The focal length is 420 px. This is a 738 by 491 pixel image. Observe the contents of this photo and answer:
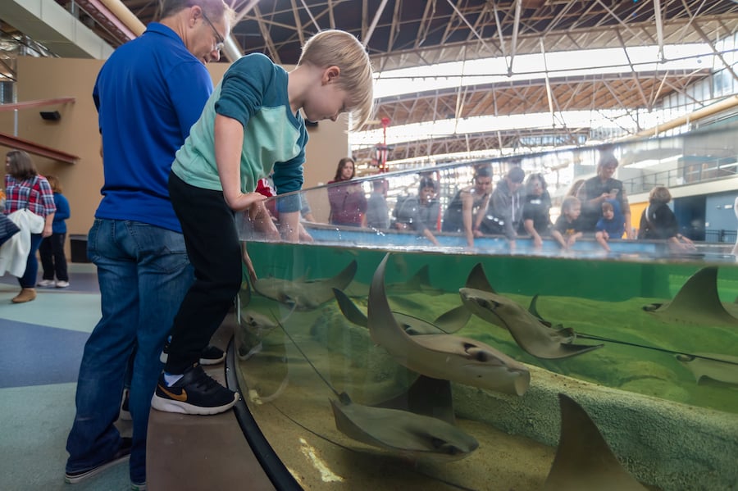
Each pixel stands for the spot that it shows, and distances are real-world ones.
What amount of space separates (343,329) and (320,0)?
9137 millimetres

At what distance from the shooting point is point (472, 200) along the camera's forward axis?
1.97ft

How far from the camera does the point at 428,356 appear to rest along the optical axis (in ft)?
1.58

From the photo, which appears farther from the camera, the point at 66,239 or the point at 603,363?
the point at 66,239

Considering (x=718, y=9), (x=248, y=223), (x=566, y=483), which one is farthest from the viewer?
(x=718, y=9)

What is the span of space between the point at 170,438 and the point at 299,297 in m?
0.31

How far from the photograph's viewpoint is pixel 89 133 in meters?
5.55

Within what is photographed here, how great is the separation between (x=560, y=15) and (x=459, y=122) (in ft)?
22.6

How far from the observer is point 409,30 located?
9914mm

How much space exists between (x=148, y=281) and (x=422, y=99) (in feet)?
48.0

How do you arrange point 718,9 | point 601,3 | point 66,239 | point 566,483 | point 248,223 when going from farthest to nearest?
1. point 718,9
2. point 601,3
3. point 66,239
4. point 248,223
5. point 566,483

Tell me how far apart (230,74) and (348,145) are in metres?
4.97

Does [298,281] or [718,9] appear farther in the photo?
[718,9]

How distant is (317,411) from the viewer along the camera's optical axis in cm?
58

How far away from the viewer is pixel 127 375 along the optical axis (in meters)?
1.26

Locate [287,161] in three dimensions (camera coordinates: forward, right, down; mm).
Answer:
(1042, -203, -210)

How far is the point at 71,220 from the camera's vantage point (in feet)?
18.3

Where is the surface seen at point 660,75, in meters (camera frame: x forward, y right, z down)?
(12.97, 9.03, -5.26)

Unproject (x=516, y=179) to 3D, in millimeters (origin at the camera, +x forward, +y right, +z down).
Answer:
(565, 199, -89)

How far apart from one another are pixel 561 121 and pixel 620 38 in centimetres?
513

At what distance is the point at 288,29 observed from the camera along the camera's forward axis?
9211mm

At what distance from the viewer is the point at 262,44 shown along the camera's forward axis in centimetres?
944

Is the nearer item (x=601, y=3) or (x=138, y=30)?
(x=138, y=30)
